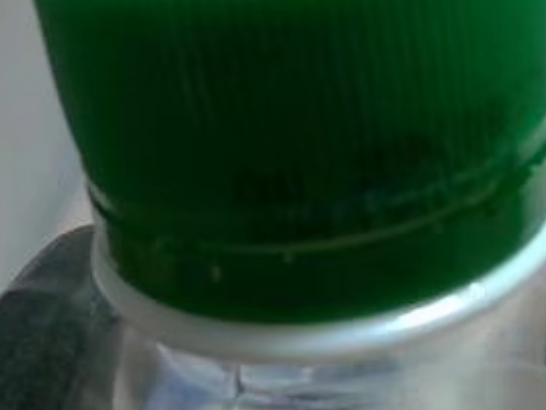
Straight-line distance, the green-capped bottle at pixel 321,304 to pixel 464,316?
0.01m
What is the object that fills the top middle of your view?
It's a green bottle cap.
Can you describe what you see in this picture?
It's a blurry close-up of a green ridged cap on a clear bottle, with a pale ring beneath the cap and a dark shape at the lower left.
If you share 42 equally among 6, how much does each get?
Each gets 7.
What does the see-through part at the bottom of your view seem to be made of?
Clear plastic, by the look of it
